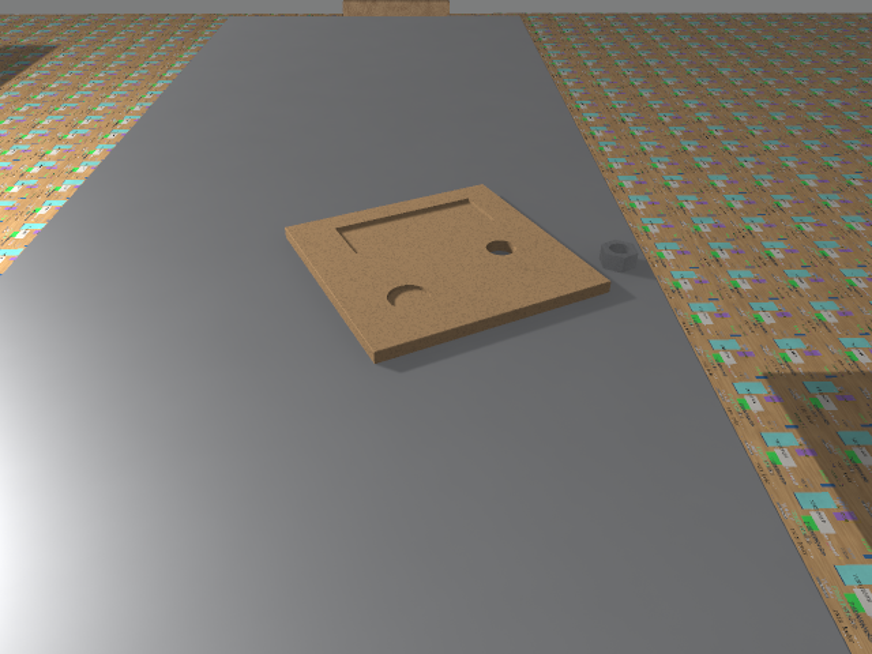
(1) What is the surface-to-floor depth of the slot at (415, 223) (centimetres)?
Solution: Around 0.3 cm.
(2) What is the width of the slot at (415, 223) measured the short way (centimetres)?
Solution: Around 4.6 cm.
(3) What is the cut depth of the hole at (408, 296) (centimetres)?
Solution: Around 0.3 cm.
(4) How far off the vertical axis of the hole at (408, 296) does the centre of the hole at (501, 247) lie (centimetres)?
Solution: Around 10.1 cm.
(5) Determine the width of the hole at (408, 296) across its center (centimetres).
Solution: Around 3.1 cm.
